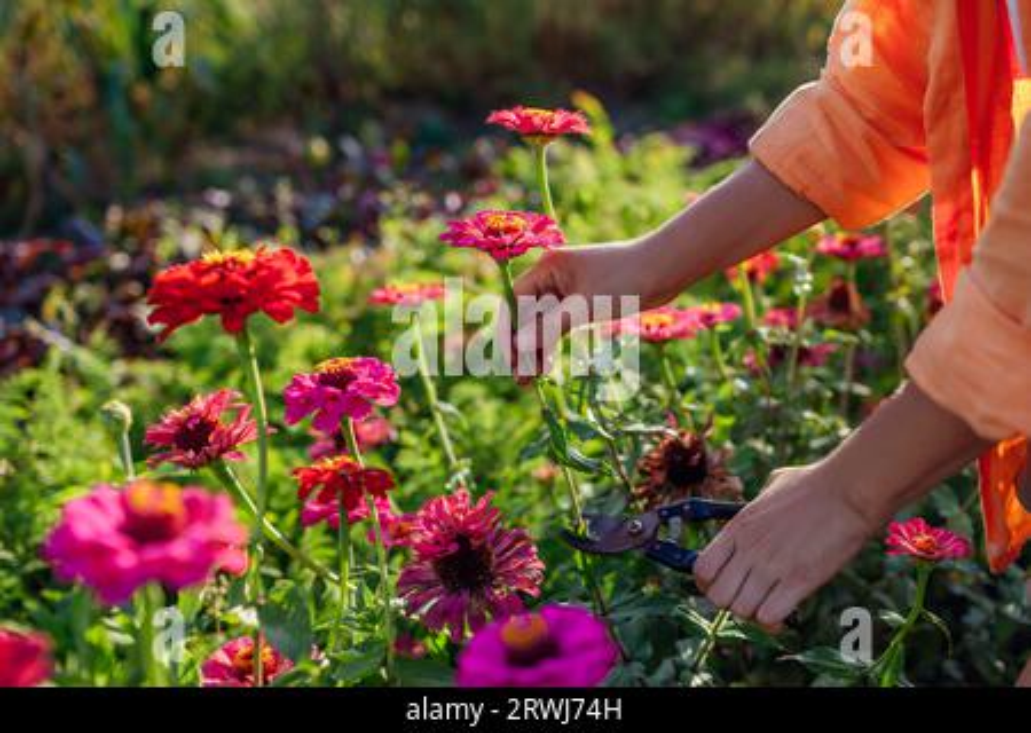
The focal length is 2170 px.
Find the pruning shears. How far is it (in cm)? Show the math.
Pixel: (649, 532)
Edges: (569, 544), (743, 507)
Size in the image = √((743 - 569)² + (544 - 507)²) = 178 px
Real size ≈ 10.9 cm
Depth = focal length · real size / size in the image = 2170 · 10.9 / 178 = 132.9 cm
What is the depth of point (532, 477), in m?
1.812
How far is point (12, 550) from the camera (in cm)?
176.6
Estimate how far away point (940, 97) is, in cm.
128.9
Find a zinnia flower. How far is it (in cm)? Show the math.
Pixel: (145, 539)
Edges: (44, 546), (246, 532)
Size in the image = √((246 - 44)² + (546 - 532)²) = 202 px
Real size ≈ 9.5 cm
Depth = focal length · real size / size in the image = 2170 · 9.5 / 202 = 102.1 cm
